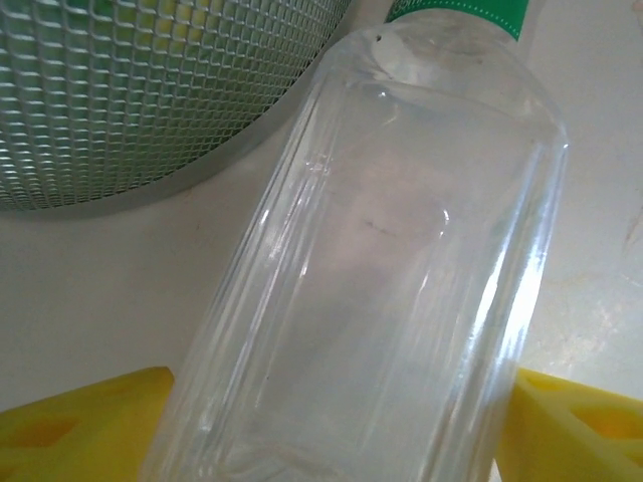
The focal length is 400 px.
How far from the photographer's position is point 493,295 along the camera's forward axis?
121 millimetres

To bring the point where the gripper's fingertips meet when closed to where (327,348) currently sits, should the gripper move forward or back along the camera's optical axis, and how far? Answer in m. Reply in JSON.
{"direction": "forward", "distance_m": 0.024}

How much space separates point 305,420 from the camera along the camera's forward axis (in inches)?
4.50

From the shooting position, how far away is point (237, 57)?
0.081 m

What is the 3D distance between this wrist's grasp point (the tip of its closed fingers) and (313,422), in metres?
0.027

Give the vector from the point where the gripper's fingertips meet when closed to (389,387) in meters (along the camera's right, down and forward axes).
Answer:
(0.018, 0.008, 0.021)

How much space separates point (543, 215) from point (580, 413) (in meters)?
0.072

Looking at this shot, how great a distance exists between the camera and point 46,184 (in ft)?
0.308

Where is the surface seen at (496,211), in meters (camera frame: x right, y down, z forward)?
(0.055, -0.009, 0.125)

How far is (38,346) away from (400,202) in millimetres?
122

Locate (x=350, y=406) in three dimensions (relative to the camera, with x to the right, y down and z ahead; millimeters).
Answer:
(8, 48, 114)

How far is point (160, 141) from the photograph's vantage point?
0.093m

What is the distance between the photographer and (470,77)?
130 millimetres

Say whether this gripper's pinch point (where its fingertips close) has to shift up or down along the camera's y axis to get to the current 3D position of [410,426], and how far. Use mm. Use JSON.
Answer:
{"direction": "down", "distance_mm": 18}

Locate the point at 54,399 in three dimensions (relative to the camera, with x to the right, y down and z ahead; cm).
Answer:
(-5.1, 3.1, 7.5)

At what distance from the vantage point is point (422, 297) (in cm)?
12.0

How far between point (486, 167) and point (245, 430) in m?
0.110

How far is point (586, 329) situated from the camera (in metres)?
0.120

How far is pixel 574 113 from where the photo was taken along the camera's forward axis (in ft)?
0.425

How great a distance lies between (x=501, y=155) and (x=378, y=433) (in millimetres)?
94

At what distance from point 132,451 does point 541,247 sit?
0.398 ft

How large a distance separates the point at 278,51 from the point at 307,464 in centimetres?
10.9
